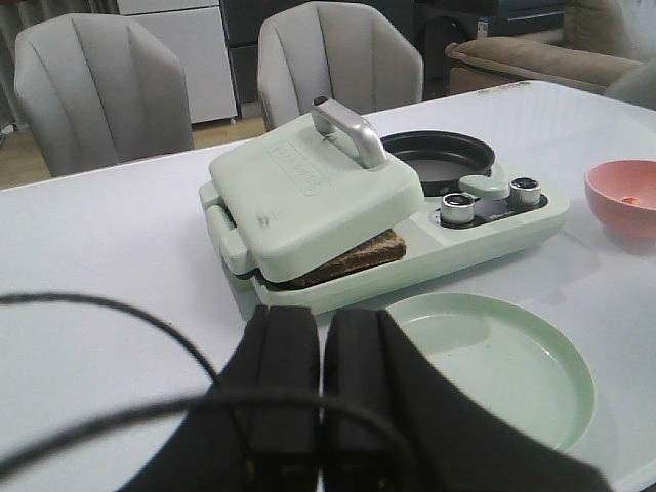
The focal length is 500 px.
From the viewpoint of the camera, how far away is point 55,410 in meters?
0.417

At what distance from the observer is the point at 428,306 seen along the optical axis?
472 mm

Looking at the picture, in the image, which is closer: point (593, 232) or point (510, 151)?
point (593, 232)

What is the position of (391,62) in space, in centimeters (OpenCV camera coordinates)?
(17.4, -45.2, 141.4)

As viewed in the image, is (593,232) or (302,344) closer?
(302,344)

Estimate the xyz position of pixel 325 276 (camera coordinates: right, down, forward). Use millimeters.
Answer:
(-3, 47, 445)

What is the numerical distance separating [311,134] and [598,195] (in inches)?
12.62

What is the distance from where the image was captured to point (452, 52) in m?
1.897

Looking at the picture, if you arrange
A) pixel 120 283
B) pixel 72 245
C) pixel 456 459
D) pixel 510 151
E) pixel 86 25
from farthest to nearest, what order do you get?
pixel 86 25 > pixel 510 151 > pixel 72 245 > pixel 120 283 > pixel 456 459

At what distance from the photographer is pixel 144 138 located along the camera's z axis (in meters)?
1.692

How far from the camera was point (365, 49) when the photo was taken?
4.703 ft

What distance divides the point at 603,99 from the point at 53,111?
56.09 inches

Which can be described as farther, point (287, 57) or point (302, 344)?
point (287, 57)

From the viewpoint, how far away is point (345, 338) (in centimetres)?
10.2

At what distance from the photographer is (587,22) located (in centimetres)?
173.4

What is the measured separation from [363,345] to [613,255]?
54.1cm

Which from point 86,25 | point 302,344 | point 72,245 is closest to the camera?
point 302,344

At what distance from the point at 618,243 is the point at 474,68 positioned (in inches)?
55.65

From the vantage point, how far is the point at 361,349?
0.325 ft

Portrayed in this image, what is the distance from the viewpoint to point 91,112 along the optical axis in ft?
5.201

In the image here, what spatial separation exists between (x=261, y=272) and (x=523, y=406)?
232 mm

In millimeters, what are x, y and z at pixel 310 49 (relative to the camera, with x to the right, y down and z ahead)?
(-53, -486, 1412)

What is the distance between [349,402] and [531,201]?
1.643 ft
